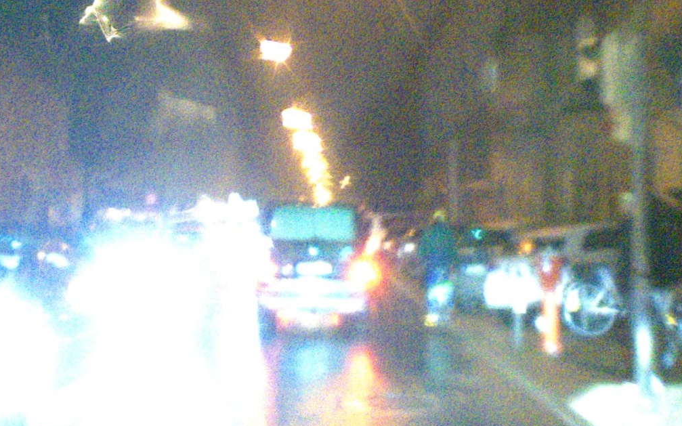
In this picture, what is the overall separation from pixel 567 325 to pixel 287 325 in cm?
458

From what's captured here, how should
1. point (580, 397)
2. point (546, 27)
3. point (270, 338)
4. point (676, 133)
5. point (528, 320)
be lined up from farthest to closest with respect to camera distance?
point (546, 27) → point (676, 133) → point (270, 338) → point (528, 320) → point (580, 397)

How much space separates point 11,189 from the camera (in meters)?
50.7

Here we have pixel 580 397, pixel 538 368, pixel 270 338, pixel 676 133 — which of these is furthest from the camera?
pixel 676 133

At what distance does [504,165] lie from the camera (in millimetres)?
57075

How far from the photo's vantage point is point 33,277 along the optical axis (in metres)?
9.03

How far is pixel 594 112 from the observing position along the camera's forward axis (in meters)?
34.8

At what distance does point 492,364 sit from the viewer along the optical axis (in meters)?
11.4

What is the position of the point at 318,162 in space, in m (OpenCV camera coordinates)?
(-1.52, -3.24, 74.59)

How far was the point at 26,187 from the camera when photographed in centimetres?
5223

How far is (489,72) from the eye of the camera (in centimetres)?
6008

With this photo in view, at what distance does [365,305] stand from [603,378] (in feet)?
23.0

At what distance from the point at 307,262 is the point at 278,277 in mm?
492

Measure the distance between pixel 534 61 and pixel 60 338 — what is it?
3803cm

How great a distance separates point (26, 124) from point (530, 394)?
4547 cm

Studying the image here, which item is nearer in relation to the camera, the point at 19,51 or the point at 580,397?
the point at 580,397

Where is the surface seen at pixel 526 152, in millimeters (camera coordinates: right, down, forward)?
(7715, -2370, 45414)

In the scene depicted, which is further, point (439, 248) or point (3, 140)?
point (3, 140)

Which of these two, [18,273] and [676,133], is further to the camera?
[676,133]

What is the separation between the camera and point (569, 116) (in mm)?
35590

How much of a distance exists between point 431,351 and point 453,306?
2.46 feet

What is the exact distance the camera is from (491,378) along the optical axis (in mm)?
10388

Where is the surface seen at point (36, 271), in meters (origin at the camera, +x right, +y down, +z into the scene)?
(-2.64, 0.48, 9.51)
